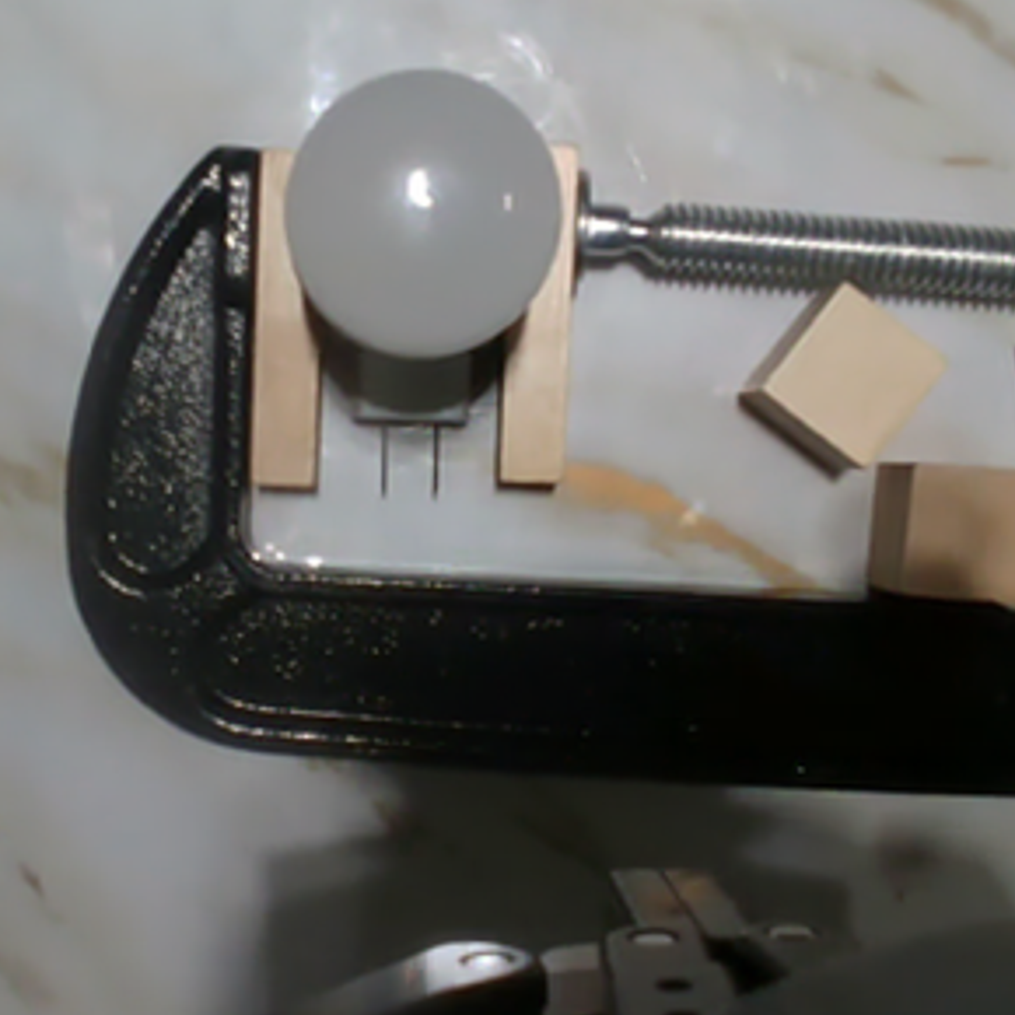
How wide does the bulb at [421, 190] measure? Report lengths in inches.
2 inches.
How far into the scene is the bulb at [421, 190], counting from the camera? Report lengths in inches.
11 inches.
